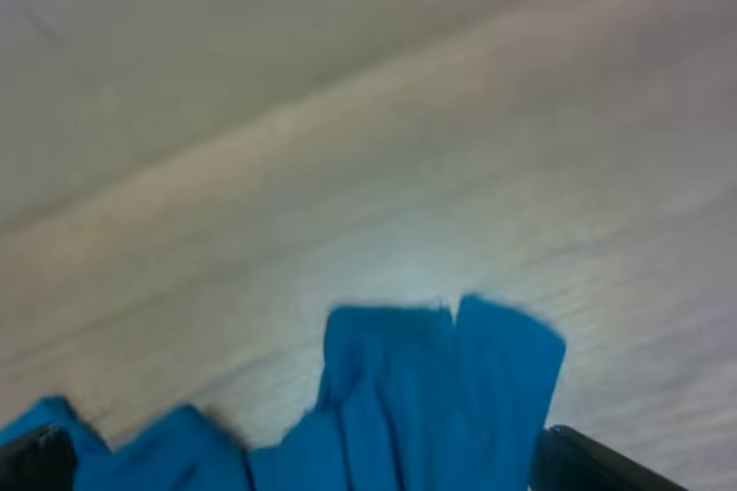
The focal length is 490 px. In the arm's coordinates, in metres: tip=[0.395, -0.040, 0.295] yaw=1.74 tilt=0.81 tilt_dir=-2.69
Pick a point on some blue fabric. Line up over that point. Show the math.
Blue fabric: at (395, 469)
Going straight down, the gripper lands at: (412, 446)
Gap right in the image ≈ -0.013 m
Gap up in the image ≈ -0.016 m
Image right, in the arm's axes = (cos(yaw), sin(yaw)) = (cos(1.74), sin(1.74)) = (-0.168, 0.986)
Image up, in the arm's axes = (-sin(yaw), cos(yaw)) = (-0.986, -0.168)
Move = gap right × image right + gap up × image up = -0.013 × (-0.168, 0.986) + (-0.016) × (-0.986, -0.168) = (0.018, -0.010) m
Goal = tip + move = (0.395, -0.040) + (0.018, -0.010) = (0.413, -0.050) m
Distance to move = √(0.018² + (-0.010)²) = 0.021 m
Lined up before moving (within 0.02 m)? 0.021 ≥ 0.02, so no
